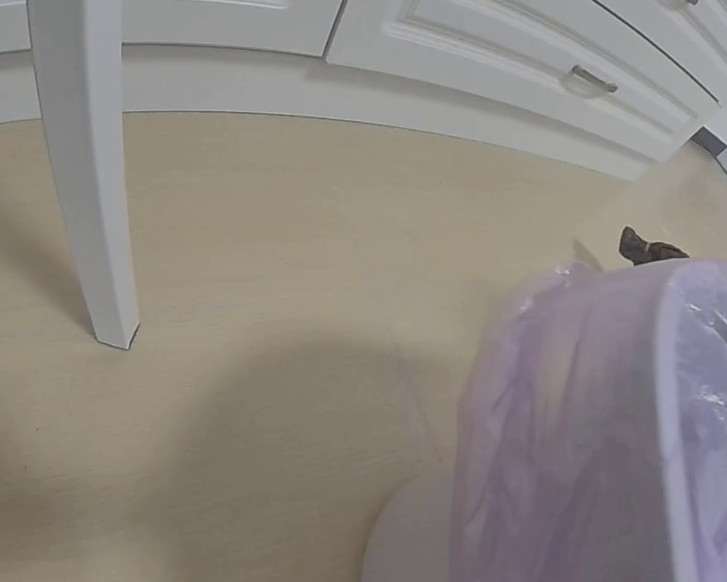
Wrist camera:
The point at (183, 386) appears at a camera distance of 28.1 centimeters.
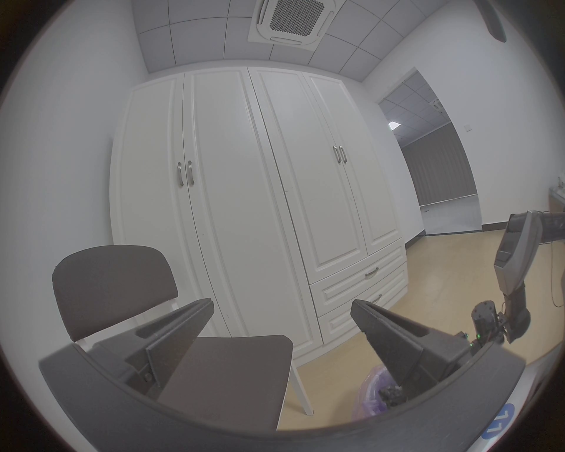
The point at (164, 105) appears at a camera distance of 53.3 centimeters.
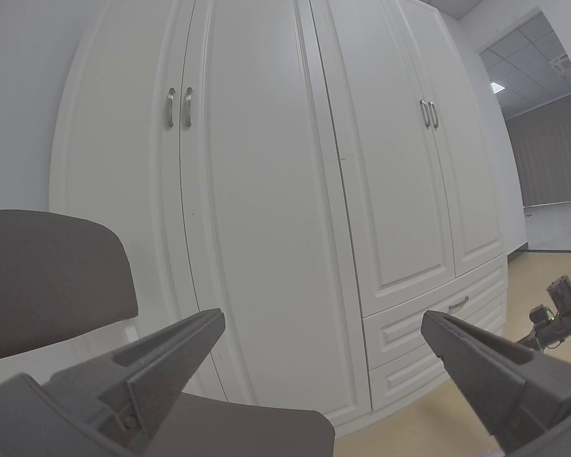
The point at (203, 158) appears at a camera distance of 49.6 centimeters.
